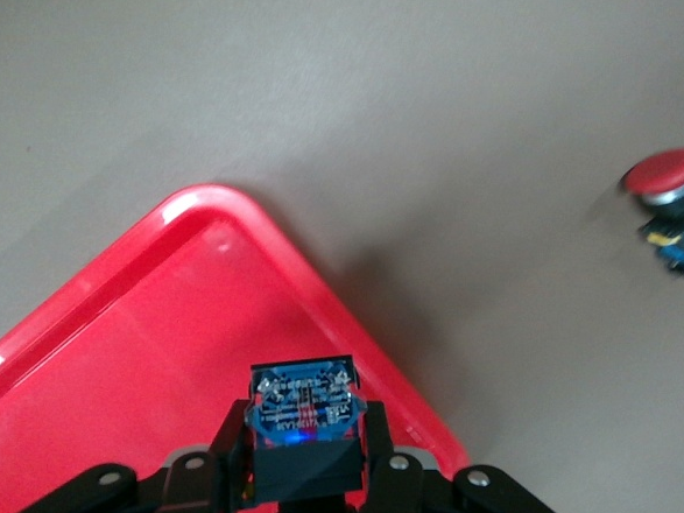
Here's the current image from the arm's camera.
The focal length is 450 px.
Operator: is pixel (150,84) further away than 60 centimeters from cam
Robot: Nope
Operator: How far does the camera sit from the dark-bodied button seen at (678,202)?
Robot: ~25.9 centimeters
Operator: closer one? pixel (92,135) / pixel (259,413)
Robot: Pixel (259,413)
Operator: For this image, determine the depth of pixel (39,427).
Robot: ~29.1 centimeters
